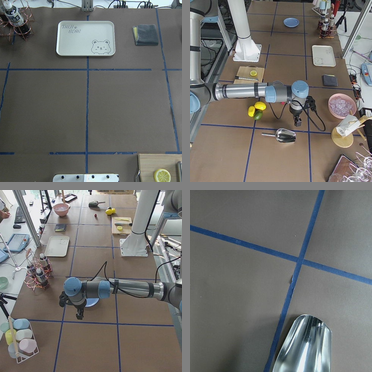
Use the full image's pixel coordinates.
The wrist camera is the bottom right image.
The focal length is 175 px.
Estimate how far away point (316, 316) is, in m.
0.334
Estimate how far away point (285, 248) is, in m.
0.328
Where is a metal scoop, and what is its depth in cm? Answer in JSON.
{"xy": [304, 345], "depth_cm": 31.5}
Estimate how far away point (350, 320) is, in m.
0.335
